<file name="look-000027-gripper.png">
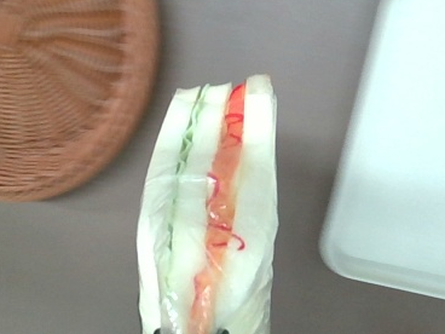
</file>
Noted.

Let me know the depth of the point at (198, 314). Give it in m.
0.136 m
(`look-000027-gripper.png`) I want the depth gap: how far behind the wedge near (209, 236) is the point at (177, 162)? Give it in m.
0.025 m
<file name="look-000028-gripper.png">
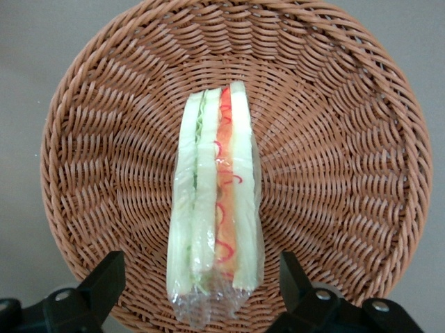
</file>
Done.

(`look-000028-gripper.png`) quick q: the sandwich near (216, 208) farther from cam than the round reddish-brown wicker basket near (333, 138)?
no
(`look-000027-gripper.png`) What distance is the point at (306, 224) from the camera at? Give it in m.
0.439 m
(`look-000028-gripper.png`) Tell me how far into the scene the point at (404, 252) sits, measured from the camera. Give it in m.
0.193 m
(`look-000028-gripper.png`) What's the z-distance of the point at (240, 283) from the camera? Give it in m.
0.137 m
